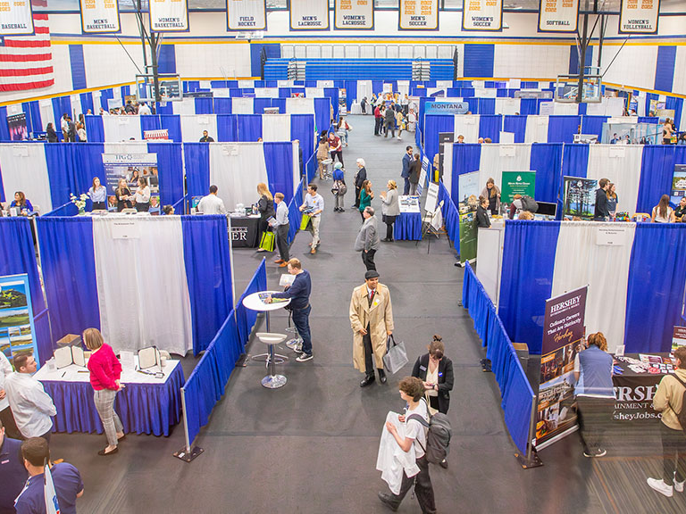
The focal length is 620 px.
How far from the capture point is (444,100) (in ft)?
78.2

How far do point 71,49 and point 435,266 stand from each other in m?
24.5

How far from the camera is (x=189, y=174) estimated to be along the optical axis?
14912 mm

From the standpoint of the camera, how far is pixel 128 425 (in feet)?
23.2

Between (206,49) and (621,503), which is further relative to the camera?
(206,49)

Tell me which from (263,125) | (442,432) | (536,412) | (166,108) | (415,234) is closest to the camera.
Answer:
(442,432)

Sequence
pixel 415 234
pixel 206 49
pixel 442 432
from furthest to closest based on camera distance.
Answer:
pixel 206 49 > pixel 415 234 > pixel 442 432

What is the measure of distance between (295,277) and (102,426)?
117 inches

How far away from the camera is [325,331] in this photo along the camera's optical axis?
950 centimetres

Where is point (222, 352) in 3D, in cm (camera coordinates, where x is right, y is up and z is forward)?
(-152, -120, 789)

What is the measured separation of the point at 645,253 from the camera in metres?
7.93

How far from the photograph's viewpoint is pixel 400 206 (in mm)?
14120

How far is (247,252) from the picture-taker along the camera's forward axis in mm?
13388

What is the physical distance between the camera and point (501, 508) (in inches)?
229

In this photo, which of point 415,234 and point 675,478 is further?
point 415,234

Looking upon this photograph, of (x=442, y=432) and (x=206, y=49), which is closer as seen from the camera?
(x=442, y=432)

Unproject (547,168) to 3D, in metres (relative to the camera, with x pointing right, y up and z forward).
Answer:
(4.91, 2.13, 14.67)

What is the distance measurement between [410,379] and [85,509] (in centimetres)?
338

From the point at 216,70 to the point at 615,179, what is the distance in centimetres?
3172

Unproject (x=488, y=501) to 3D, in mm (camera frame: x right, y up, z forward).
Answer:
(1392, -2350, 5894)

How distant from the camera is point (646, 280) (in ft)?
26.4

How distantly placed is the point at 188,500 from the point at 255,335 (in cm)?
367

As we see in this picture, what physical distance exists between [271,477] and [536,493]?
264 centimetres
